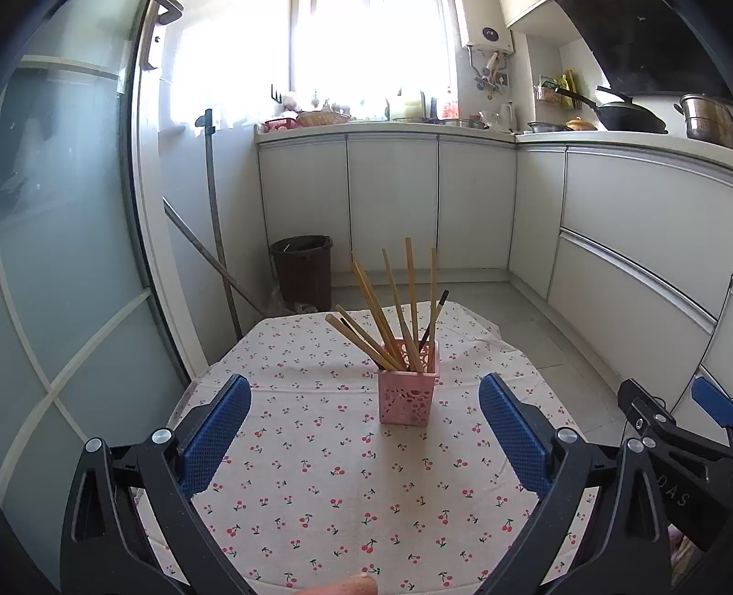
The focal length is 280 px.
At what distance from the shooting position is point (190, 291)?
25.43 inches

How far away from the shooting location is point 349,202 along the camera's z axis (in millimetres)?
1206

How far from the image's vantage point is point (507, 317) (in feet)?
3.592

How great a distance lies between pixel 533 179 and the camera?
1002mm

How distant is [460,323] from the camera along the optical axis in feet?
1.915

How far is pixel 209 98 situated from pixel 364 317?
839 mm

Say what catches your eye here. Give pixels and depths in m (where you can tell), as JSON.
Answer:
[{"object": "pink holder", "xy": [407, 397], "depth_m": 0.336}, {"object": "table", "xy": [321, 504], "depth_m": 0.256}, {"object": "chopsticks", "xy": [403, 316]}]

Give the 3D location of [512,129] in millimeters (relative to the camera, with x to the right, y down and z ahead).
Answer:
(905, -1046, 1342)

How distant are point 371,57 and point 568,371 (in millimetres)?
2042

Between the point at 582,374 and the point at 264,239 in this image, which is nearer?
the point at 582,374

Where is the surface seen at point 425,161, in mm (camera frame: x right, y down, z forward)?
(260, -607, 1123)

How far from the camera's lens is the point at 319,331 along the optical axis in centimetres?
57.8

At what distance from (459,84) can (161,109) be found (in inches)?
67.45

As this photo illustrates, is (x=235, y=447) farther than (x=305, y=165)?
No

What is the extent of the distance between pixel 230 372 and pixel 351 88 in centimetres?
179.8

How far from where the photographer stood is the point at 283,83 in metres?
1.332

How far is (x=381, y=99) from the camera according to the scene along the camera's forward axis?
1.454 metres

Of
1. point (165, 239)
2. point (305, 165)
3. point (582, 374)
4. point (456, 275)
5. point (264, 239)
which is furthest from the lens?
point (456, 275)
